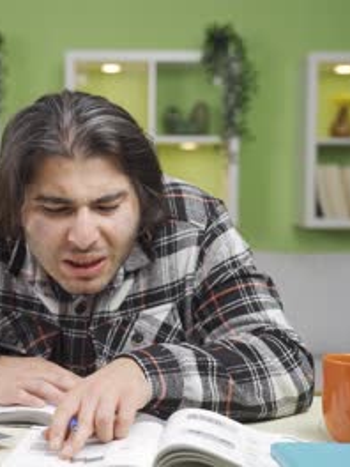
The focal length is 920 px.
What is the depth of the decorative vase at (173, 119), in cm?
385.0
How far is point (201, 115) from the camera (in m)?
3.842
